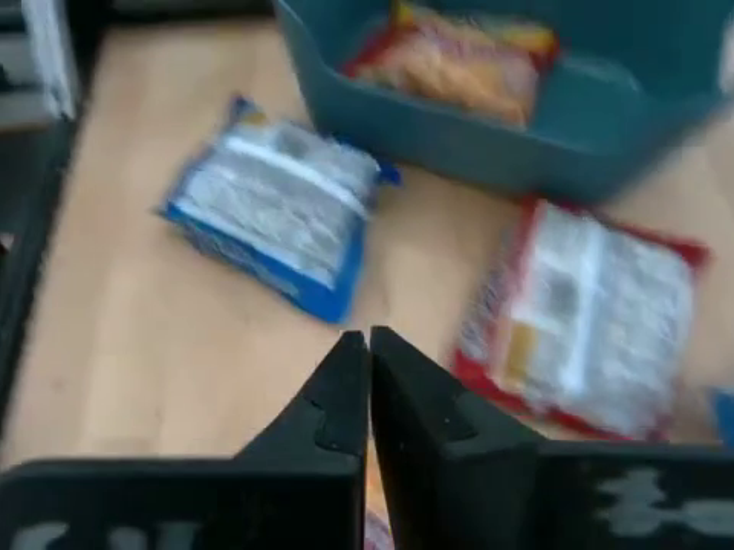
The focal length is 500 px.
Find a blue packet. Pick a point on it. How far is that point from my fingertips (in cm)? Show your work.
Where the fingertips would meet: pixel (363, 361), depth ≈ 10.9 cm
Blue packet: pixel (269, 199), depth ≈ 30.5 cm
Ahead = object depth - fingertip depth = 30.5 - 10.9 = 19.6 cm
Right of the fingertips ≈ -3.8 cm
Down from the fingertips ≈ -6.6 cm
Total distance = √(ahead² + right² + down²) = √(19.6² + (-3.8)² + (-6.6)²) = 21.0 cm
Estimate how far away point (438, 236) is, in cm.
33.7
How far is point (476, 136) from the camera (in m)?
0.291
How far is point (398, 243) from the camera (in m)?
0.336
